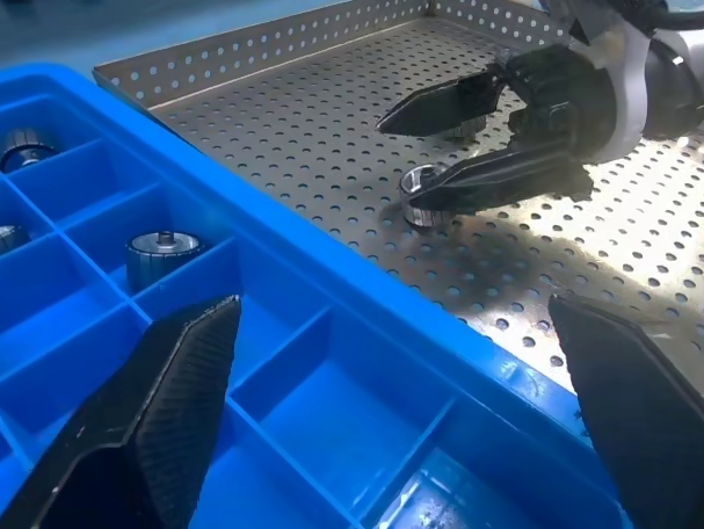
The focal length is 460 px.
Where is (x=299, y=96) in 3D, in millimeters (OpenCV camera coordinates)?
(-46, -146, 396)

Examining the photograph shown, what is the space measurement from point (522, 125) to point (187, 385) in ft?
0.768

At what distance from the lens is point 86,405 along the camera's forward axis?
0.209 feet

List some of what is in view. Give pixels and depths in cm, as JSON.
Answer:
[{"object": "roller", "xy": [425, 216], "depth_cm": 27.2}]

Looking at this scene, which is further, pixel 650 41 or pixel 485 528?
pixel 650 41

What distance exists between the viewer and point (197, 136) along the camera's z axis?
34.4 centimetres

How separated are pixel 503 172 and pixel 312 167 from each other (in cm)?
13.6

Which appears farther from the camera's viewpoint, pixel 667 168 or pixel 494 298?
pixel 667 168

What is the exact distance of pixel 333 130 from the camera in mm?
357

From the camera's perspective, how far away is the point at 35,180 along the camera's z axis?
22.7 centimetres

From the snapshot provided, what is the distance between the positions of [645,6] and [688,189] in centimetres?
18.8

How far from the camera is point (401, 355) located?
0.156m

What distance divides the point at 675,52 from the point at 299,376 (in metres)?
0.225

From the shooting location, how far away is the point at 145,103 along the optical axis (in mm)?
367

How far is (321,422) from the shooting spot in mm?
174

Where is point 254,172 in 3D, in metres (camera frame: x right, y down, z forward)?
(-0.067, -0.063, 0.313)

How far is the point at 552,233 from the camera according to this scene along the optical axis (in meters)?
0.282

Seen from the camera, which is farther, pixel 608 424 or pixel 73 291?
pixel 73 291
